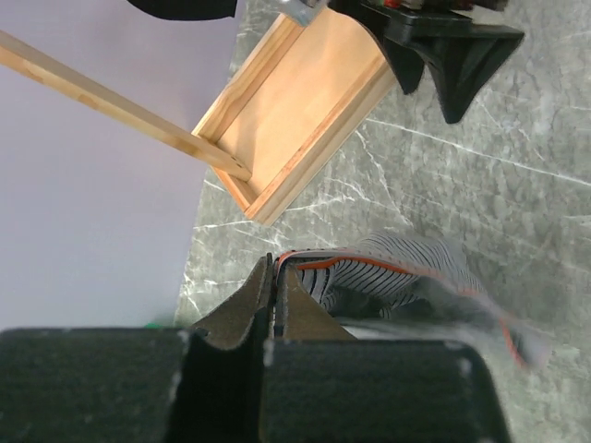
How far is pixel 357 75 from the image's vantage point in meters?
0.540

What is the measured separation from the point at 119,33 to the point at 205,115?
17.5cm

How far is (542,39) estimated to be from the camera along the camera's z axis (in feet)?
1.356

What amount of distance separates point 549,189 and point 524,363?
181mm

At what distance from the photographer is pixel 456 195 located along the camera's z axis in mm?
427

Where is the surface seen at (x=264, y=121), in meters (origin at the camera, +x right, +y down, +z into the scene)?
(-0.051, -0.177, 0.625)

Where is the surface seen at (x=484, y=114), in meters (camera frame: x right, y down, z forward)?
(0.228, -0.131, 0.430)

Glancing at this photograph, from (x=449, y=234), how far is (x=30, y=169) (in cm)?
53.8

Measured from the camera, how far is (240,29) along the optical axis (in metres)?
0.732

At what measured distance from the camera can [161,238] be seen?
63.1 centimetres

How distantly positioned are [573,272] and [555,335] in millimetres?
64

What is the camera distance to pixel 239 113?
0.663m

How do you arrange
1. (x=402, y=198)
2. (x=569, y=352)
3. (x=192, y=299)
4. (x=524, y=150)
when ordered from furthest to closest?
1. (x=192, y=299)
2. (x=402, y=198)
3. (x=524, y=150)
4. (x=569, y=352)

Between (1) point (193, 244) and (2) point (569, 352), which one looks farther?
(1) point (193, 244)

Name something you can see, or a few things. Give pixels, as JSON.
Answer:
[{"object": "cloth", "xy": [405, 277]}]

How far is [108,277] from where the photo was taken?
560 millimetres

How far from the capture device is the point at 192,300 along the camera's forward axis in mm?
631
